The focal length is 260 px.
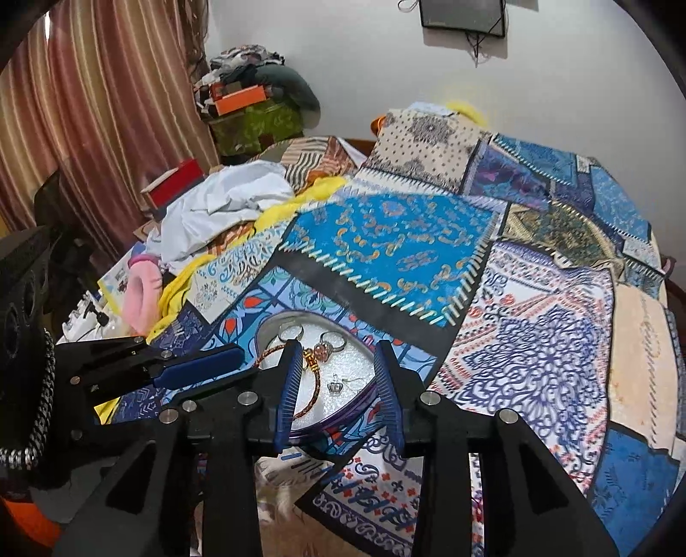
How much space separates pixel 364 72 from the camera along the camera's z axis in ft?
3.68

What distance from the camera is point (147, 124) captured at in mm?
1114

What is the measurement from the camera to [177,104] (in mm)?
1175

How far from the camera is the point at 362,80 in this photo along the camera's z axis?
1.17m

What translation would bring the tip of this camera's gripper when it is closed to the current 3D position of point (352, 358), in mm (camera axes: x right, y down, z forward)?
(12, 18, 56)

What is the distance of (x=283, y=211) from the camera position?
45.3cm

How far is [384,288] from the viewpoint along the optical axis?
0.842 ft

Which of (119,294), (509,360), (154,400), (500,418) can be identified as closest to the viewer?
(500,418)

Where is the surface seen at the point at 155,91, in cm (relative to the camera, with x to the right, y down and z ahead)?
(-112.6, -121.0, 104.2)

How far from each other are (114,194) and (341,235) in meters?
1.60

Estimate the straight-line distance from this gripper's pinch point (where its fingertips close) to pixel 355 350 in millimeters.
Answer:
63

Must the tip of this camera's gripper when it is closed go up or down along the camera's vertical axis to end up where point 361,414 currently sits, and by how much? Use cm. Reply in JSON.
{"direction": "down", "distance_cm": 5.9}

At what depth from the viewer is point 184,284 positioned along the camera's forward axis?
0.52m

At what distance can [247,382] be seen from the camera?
0.12 meters

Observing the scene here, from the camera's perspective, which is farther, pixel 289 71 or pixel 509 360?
pixel 289 71

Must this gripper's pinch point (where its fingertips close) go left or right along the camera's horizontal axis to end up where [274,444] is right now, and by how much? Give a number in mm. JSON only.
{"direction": "left", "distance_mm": 18}

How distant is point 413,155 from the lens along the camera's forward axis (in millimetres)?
495

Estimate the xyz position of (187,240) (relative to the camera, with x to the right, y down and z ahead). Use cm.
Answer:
(-38.8, -11.5, 61.8)

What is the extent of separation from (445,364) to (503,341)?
2.11 inches

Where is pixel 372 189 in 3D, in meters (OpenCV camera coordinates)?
(0.078, -0.192, 0.514)

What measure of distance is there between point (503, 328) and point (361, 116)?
1560 mm

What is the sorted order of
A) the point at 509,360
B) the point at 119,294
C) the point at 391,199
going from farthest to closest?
the point at 119,294 > the point at 391,199 > the point at 509,360

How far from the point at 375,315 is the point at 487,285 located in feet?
0.39

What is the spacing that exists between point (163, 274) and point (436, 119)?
76.2cm

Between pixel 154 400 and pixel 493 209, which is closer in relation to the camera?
pixel 154 400

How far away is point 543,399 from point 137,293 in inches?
30.60

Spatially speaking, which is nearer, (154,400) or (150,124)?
(154,400)
